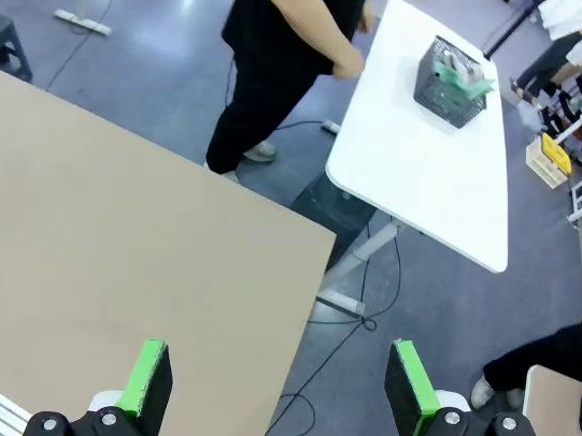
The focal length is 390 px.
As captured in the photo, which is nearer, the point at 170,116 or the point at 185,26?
the point at 170,116

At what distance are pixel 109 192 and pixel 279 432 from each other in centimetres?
119.8

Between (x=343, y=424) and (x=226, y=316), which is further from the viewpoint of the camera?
(x=343, y=424)

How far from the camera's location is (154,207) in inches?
29.11

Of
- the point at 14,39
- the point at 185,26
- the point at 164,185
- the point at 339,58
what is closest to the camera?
the point at 164,185

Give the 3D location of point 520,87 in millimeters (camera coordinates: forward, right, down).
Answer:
(3426, 2393, -1389)

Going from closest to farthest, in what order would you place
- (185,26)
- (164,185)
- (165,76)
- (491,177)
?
(164,185) → (491,177) → (165,76) → (185,26)

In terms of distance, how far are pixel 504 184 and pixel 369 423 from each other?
1.16 m

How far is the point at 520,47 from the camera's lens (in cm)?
418.4

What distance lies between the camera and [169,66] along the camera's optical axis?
2.09 m

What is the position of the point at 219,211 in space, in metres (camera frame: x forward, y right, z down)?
(0.786, -0.145, -0.015)

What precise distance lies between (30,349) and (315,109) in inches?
80.61

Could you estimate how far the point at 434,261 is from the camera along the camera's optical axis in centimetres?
206.1

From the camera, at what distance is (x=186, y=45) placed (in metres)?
2.21

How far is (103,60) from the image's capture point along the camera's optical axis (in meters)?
1.97

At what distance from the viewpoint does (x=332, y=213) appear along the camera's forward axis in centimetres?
145.3

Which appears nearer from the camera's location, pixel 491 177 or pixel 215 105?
pixel 491 177

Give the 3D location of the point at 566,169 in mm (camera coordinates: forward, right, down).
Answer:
(2749, 2372, -449)

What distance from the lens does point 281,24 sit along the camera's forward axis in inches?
36.47

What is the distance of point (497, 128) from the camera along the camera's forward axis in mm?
1320

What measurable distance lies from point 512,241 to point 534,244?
0.895 feet

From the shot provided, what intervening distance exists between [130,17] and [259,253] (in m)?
2.23

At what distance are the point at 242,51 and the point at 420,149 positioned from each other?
0.59m
